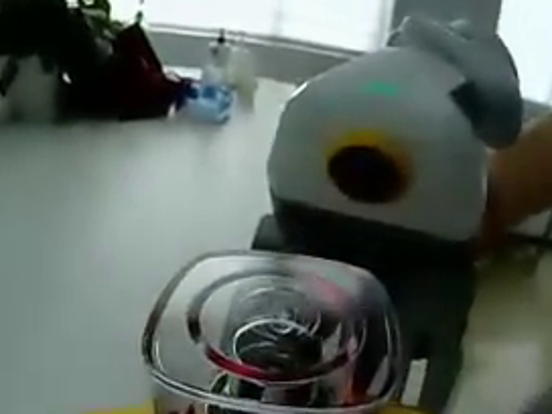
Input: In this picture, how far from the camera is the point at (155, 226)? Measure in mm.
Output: Approximately 437 mm.
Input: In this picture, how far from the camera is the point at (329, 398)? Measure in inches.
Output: Depth: 3.0 in.
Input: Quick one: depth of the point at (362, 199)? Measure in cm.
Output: About 13.6 cm.
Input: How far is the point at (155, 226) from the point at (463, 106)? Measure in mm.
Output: Around 367 mm, point to point.
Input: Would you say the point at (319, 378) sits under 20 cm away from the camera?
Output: yes
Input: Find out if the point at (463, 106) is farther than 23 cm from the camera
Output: no
